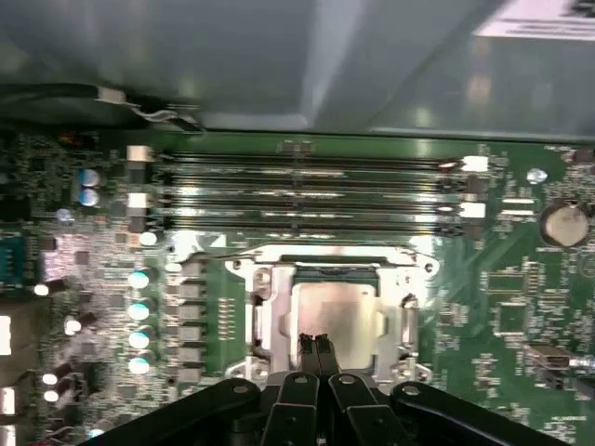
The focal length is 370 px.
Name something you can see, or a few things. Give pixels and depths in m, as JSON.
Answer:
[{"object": "socket", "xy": [262, 279], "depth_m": 0.176}, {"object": "cpu", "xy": [337, 311], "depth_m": 0.176}]

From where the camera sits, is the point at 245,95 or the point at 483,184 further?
the point at 483,184

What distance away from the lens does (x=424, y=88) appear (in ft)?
0.367

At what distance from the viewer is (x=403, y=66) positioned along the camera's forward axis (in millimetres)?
94

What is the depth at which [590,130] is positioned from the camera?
162mm

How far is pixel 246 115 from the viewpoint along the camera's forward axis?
0.545ft

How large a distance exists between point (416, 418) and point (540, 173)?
0.146m

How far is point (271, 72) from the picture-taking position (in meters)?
0.114

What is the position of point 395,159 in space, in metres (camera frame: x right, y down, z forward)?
(0.048, -0.034, 0.178)

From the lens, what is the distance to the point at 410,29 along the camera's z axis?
7.5 cm

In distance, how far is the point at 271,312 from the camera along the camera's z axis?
0.177 metres

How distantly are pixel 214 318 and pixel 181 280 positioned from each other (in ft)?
0.081

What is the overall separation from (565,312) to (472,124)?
0.113 meters

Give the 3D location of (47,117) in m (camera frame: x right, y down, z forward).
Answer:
(-0.098, -0.045, 0.144)

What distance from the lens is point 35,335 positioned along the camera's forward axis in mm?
171

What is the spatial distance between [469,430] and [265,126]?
0.142 metres

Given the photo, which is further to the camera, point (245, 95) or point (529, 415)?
point (529, 415)
